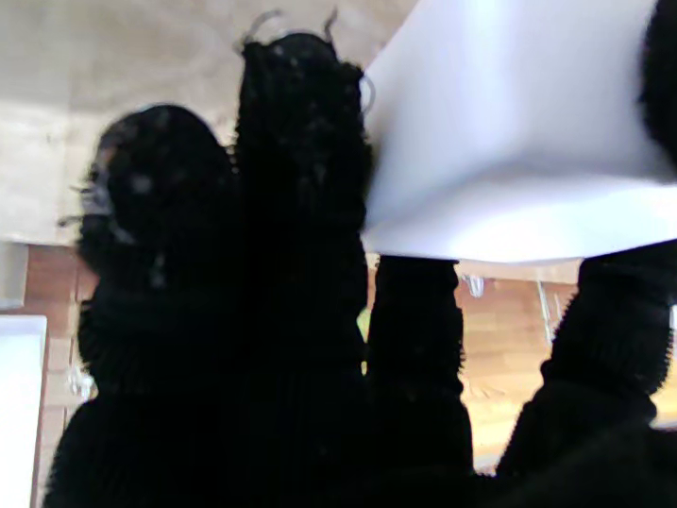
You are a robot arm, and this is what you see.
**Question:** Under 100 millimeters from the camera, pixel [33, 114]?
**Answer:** no

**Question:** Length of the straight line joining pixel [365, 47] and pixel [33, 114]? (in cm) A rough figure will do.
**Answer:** roughly 11 centimeters

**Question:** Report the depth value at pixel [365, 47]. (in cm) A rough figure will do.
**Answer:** roughly 13 centimeters

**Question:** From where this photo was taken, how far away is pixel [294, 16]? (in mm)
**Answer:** roughly 119 millimeters

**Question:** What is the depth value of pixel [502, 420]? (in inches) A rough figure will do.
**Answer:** roughly 26 inches

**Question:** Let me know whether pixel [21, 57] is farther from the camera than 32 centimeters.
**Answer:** no

